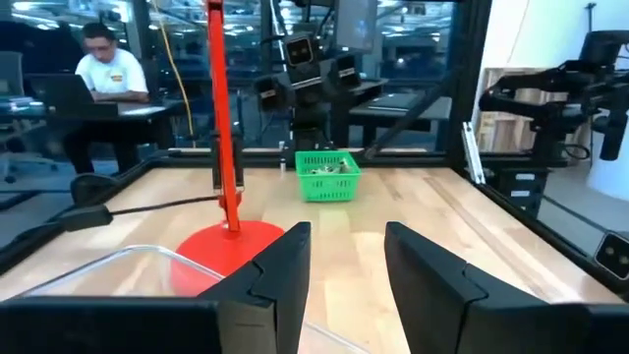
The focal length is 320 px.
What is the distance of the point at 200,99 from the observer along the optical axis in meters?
3.023

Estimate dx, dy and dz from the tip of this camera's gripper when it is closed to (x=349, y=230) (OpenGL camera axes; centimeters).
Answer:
(4.0, -5.9, -38.5)

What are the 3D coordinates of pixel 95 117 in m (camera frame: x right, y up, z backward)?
(-1.364, 0.385, -1.940)

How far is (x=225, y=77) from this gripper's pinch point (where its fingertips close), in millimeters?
263

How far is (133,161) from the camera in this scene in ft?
7.587

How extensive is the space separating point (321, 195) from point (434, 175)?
31.0cm

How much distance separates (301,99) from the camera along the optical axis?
587 mm

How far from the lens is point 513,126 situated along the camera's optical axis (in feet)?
11.839

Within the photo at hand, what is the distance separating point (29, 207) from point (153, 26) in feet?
6.256

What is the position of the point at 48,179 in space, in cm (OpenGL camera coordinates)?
(-266.5, 0.6, -312.0)

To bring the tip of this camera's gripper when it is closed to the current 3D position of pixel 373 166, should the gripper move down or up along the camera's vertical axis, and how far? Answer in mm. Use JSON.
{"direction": "up", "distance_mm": 52}

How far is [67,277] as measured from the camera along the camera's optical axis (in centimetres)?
36.0

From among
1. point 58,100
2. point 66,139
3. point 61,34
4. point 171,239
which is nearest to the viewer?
point 171,239

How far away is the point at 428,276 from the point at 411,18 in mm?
3918

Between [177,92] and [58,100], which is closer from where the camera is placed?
[58,100]

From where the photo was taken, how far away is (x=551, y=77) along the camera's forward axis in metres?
0.725

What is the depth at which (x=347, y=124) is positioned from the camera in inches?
48.56

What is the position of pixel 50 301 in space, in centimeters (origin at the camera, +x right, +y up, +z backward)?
(-3.0, -1.4, -3.5)

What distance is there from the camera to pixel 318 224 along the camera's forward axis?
1.688 feet

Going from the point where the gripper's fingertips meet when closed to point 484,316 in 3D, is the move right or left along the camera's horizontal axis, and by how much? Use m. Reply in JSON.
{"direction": "right", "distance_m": 0.018}

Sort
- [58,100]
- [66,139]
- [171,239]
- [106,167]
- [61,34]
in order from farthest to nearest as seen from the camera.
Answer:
[61,34] → [106,167] → [66,139] → [58,100] → [171,239]

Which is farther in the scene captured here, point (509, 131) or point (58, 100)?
point (509, 131)

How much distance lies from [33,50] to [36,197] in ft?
4.217

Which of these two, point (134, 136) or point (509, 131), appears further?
point (509, 131)

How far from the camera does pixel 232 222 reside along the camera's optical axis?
1.212 ft

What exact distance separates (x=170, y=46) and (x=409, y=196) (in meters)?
3.209

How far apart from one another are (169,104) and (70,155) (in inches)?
30.99
